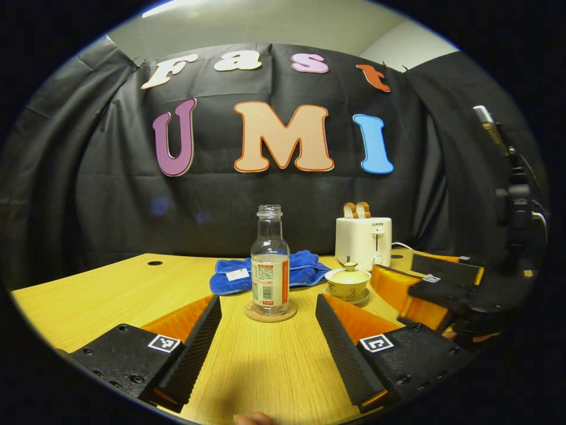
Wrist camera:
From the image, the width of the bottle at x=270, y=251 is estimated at 0.06 m.
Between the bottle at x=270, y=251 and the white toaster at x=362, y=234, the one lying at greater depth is the white toaster.
